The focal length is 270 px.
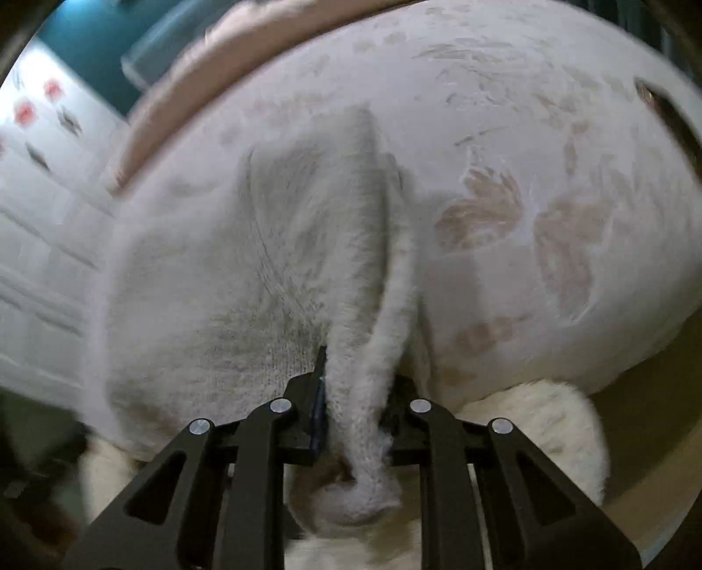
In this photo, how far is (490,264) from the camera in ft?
0.475

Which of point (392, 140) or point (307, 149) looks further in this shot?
point (392, 140)

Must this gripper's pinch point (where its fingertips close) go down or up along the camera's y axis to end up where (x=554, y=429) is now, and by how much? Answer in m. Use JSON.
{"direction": "down", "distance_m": 0.031}

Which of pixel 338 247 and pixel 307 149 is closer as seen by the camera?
pixel 338 247

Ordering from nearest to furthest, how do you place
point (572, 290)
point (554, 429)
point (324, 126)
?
point (554, 429), point (572, 290), point (324, 126)

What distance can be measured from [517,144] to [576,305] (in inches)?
5.17

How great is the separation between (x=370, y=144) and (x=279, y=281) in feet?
0.282

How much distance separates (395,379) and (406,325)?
0.83 inches

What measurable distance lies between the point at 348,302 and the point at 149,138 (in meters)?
1.033

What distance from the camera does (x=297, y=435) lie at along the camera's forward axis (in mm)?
68

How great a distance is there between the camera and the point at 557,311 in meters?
0.119

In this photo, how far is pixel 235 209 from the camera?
0.520 ft

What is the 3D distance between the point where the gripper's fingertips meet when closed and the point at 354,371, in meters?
0.037

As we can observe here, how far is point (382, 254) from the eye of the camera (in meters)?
0.111

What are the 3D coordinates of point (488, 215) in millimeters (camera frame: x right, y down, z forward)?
(89, -45, 155)

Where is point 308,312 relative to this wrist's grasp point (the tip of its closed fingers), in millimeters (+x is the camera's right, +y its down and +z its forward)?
(-21, -24, -5)

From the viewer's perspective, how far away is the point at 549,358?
0.115m

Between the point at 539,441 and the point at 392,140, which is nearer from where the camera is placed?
the point at 539,441

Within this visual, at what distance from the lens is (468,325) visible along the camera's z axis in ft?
0.459

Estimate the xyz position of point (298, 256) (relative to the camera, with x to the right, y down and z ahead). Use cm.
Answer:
(-2.6, -1.4, 13.1)

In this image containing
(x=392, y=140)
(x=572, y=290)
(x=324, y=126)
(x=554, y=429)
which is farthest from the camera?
(x=392, y=140)

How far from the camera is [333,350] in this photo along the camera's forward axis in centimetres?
9.9

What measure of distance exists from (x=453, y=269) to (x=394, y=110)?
7.52 inches

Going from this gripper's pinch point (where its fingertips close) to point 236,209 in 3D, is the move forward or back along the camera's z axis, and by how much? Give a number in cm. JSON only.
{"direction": "forward", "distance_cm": 2.9}

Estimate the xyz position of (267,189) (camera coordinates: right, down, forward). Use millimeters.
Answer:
(-50, -58, 151)

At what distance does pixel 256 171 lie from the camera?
0.160 metres

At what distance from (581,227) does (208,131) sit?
725mm
